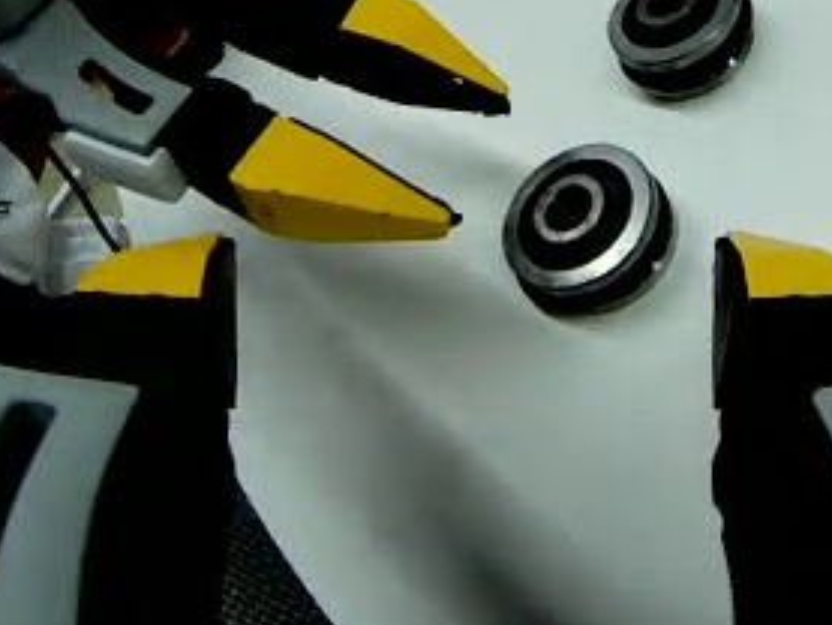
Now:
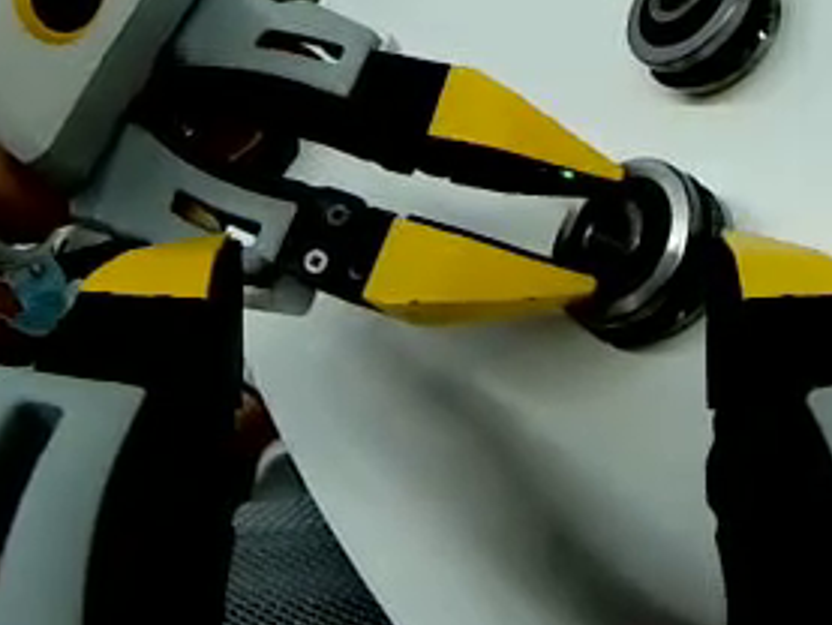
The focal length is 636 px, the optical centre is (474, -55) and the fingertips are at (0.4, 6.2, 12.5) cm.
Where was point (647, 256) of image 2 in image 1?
[601, 236]
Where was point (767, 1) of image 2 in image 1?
[746, 28]
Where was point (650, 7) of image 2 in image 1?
[636, 8]
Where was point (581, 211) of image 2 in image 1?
[542, 180]
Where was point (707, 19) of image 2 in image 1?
[690, 34]
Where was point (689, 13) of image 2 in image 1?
[674, 24]
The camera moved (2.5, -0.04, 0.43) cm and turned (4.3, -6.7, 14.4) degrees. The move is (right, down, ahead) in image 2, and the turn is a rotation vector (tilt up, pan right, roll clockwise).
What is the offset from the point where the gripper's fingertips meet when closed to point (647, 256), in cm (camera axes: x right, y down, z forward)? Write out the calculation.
Match in image 1: (601, 236)
Lens distortion: noticeable, but triangulation still works here
Corrected for the turn = (601, 236) rotated by (-4.3, 6.7, -14.4) degrees = (767, 254)
Shift in x = 767 - 647 = 120 px
Pixels from centre = 767 - 474 = 293 px
Depth = (focal length * move right - pixels from centre * move ahead) / shift = (636 * 2.5 - 293 * 0.43) / 120 = (1590 - 125.99) / 120 = 1464.01 / 120 = 12.2 cm
Right of the camera ~ 3.7 cm
Down from the camera ~ 6.7 cm
From the fingertips = (right, down, depth) - fingertips = (3.7, 6.7, 12.2) - (0.4, 6.2, 12.5) = (3.3, 0.5, -0.3) cm
Between the fingers? maybe
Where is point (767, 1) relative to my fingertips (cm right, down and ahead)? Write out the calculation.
Match in image 1: (746, 28)
Lens distortion: noticeable, but triangulation still works here
Corrected for the turn = (746, 28) rotated by (-4.3, 6.7, -14.4) degrees = (861, -2)
Shift in x = 861 - 767 = 94 px
Pixels from centre = 861 - 474 = 387 px
Depth = (focal length * move right - pixels from centre * move ahead) / shift = (636 * 2.5 - 387 * 0.43) / 94 = (1590 - 166.41) / 94 = 1423.59 / 94 = 15.1 cm
Right of the camera ~ 7.5 cm
Down from the camera ~ 1.4 cm
From the fingertips = (right, down, depth) - fingertips = (7.5, 1.4, 15.1) - (0.4, 6.2, 12.5) = (7.1, -4.8, 2.6) cm
Between the fingers? no
